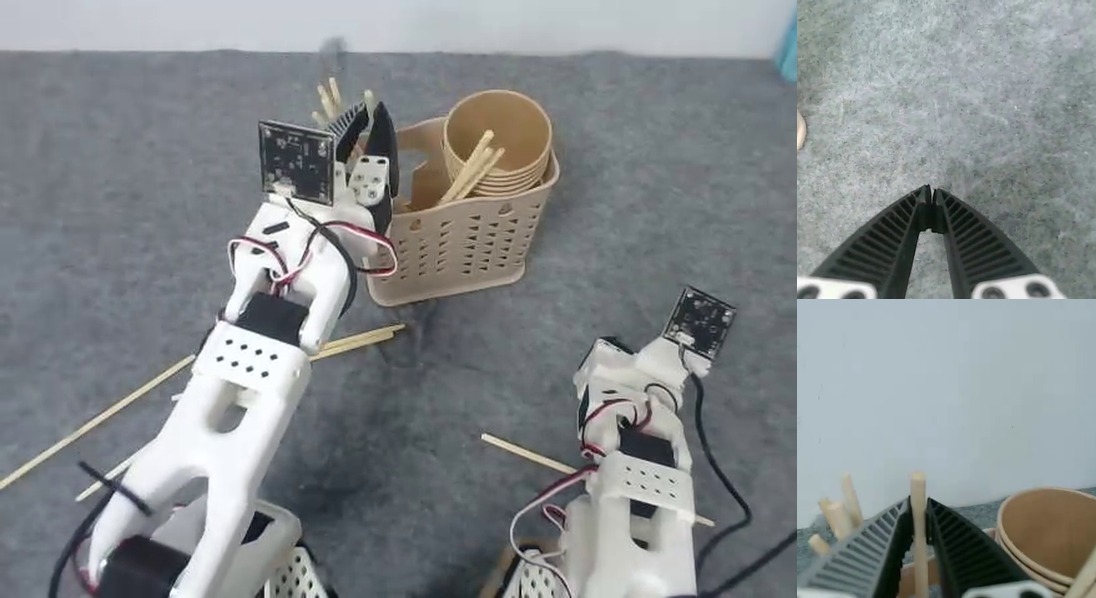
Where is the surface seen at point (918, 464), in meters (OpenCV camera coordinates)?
(-0.041, 0.023, 0.432)

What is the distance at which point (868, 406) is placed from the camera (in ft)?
1.202

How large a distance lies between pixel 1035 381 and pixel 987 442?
0.360ft

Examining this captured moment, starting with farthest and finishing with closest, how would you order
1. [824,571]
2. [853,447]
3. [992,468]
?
[992,468]
[853,447]
[824,571]

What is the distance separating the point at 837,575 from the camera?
78mm

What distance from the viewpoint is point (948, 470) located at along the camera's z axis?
454mm

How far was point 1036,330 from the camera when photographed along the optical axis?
38.9 centimetres

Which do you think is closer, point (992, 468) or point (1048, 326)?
point (1048, 326)

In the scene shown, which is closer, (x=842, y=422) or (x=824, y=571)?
(x=824, y=571)

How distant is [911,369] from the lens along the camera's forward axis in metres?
0.365

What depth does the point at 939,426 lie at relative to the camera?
416 mm

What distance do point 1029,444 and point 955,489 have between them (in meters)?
0.137

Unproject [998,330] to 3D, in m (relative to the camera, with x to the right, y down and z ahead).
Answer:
(0.065, -0.146, 0.375)

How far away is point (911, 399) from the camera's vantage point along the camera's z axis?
0.383 m

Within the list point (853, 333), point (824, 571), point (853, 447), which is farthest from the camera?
point (853, 447)

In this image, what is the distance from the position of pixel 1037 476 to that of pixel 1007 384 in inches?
6.94

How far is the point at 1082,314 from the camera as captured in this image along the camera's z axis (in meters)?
0.397

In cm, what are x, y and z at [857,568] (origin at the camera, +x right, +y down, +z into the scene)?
(-2.4, 3.3, 8.1)

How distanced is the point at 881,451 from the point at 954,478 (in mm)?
126

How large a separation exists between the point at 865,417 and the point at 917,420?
0.225 feet

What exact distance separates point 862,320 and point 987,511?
301mm

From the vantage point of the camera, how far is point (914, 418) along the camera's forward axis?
0.397 m
